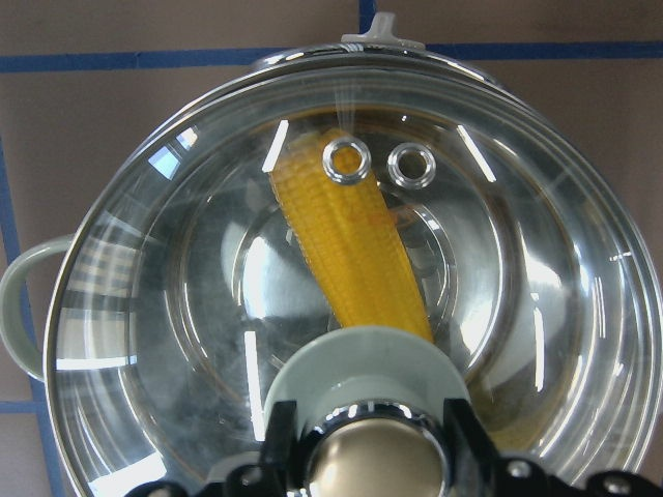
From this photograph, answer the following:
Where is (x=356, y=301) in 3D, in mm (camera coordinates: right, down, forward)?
(9, 28, 234)

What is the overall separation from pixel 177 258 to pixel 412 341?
129 mm

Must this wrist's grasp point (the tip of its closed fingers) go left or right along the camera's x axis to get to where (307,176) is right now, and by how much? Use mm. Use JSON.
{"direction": "left", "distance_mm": 25}

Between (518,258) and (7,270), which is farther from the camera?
(518,258)

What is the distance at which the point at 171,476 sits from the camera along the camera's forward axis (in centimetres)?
21.9

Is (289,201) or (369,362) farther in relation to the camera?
(289,201)

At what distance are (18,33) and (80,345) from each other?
0.700 feet

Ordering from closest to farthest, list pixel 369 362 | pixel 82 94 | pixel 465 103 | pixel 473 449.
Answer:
pixel 473 449 < pixel 369 362 < pixel 465 103 < pixel 82 94

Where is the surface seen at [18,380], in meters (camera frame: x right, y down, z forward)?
(-0.232, 0.098, 0.345)

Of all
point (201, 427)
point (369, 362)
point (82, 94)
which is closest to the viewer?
point (369, 362)

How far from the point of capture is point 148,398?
0.724 ft

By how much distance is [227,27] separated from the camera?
292 mm

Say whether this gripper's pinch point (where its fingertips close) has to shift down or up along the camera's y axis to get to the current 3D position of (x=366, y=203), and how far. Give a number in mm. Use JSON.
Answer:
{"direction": "up", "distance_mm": 80}

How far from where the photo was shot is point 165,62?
11.65 inches

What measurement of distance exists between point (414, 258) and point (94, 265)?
0.168m

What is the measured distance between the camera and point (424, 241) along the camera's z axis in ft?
0.907

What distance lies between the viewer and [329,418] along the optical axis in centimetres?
13.7

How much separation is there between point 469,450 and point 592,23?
11.27 inches

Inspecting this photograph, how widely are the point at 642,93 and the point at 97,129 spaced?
35.1 cm

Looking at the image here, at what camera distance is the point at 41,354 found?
0.216 metres

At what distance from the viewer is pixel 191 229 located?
0.751 ft

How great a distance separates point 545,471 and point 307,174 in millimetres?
147

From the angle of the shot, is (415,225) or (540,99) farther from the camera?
(540,99)

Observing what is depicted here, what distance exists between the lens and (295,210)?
22.5 centimetres

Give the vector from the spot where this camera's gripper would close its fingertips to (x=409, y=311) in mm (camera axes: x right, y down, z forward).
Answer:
(25, -27, 80)

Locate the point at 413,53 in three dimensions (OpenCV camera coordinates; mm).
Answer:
(28, -70, 175)

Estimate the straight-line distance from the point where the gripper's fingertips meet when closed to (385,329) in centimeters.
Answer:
3.2
